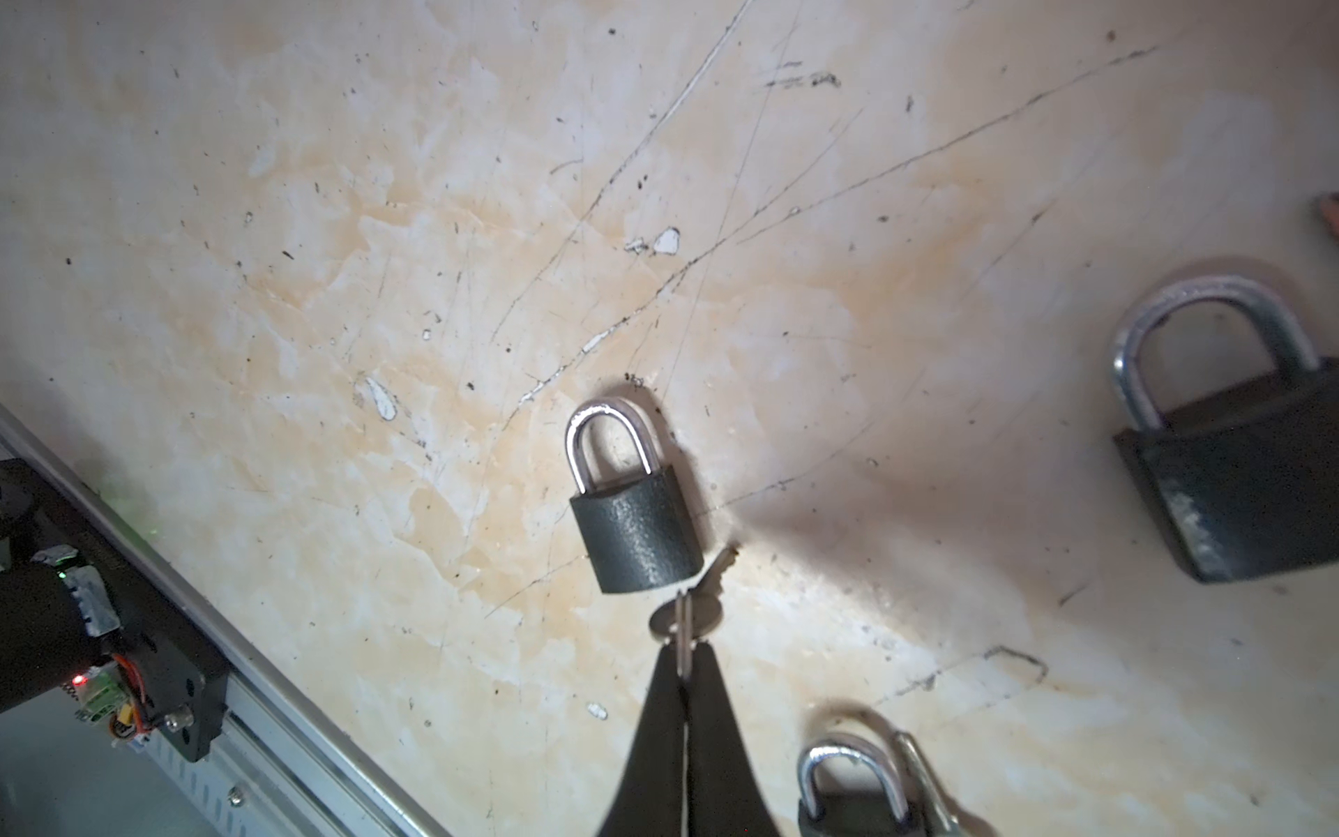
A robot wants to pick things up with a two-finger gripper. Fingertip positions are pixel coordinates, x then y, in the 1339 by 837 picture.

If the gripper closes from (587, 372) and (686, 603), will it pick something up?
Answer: Yes

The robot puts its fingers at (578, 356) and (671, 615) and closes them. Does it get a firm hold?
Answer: Yes

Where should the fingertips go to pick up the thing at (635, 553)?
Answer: [[557, 506], [717, 467]]

